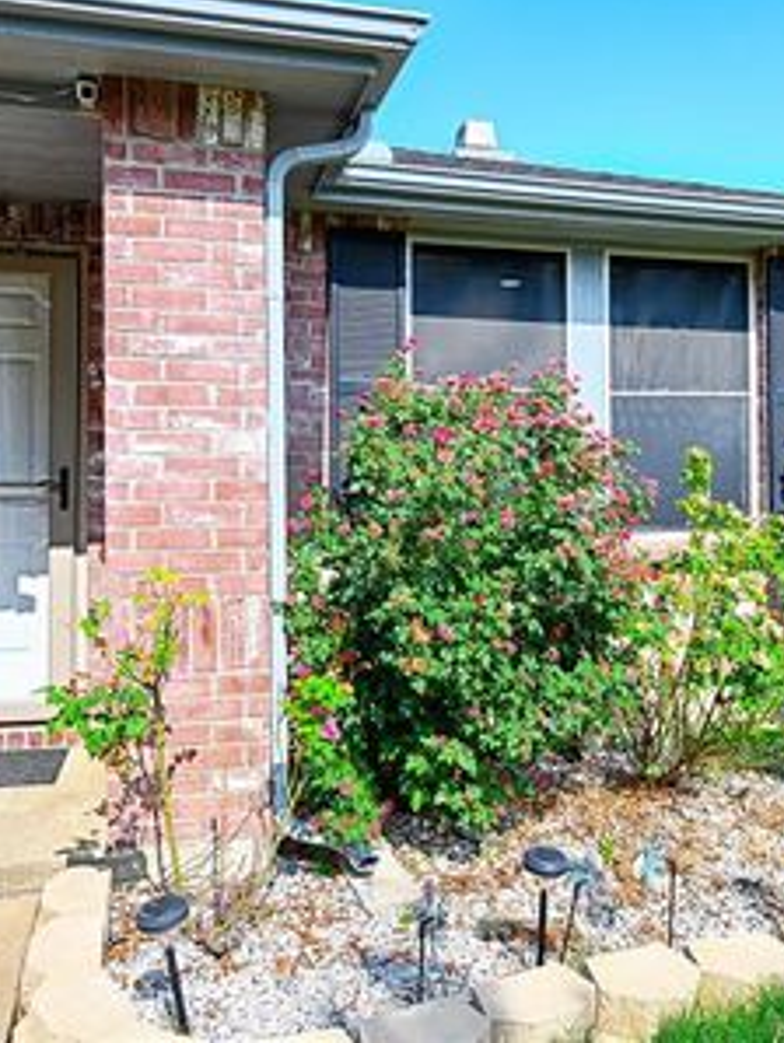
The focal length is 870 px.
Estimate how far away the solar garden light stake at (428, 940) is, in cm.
210.7
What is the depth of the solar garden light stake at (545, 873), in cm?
213.1
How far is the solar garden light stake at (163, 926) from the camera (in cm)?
196.8
